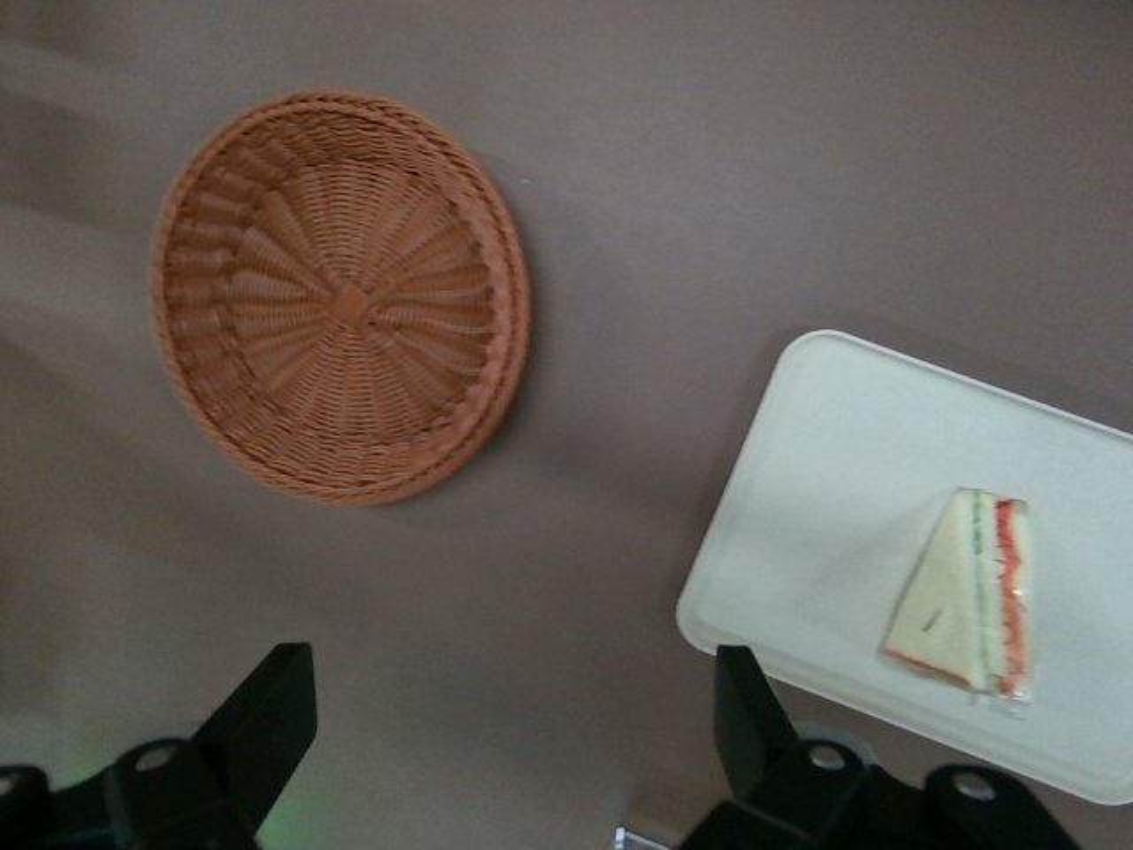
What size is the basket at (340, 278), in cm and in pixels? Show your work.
Physical size ~ 28.9 cm
Edge pixels: (339, 92), (339, 503)
Apparent size = 503 - 92 = 411 px
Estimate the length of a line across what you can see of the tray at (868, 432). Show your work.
Physical size ~ 26.6 cm
Edge pixels: (896, 725), (1022, 399)
Apparent size = sqrt((1022 - 896)**2 + (725 - 399)**2) = 350 px
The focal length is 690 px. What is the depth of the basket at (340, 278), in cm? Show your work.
Depth = focal length * physical size / apparent size = 690 * 28.9 / 411 = 48.5 cm
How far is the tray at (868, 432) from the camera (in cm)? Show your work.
Depth = focal length * physical size / apparent size = 690 * 26.6 / 350 = 52.4 cm
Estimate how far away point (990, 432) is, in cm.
48.9
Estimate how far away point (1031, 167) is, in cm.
45.8
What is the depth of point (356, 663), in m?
0.60
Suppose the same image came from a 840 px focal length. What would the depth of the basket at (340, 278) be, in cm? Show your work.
Depth = focal length * physical size / apparent size = 840 * 28.9 / 411 = 59.1 cm
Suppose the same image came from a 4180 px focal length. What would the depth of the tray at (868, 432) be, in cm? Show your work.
Depth = focal length * physical size / apparent size = 4180 * 26.6 / 350 = 317.7 cm
